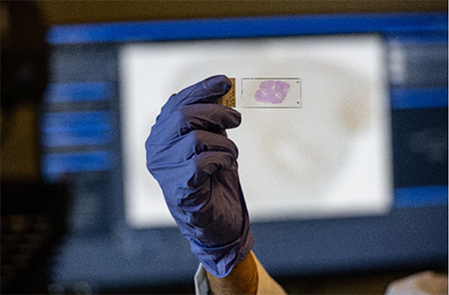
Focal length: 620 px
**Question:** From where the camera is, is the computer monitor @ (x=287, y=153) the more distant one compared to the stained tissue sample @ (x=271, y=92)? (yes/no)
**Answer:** yes

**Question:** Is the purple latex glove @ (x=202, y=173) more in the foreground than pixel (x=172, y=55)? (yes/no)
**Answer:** yes

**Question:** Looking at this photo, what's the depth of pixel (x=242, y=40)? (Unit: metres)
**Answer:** ~0.771 metres

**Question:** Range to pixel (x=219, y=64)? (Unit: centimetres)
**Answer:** ~76.8 centimetres

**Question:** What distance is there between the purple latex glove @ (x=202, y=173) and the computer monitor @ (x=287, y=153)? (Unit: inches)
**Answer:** ~11.2 inches

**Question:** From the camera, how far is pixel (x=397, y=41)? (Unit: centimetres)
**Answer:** ~78.8 centimetres

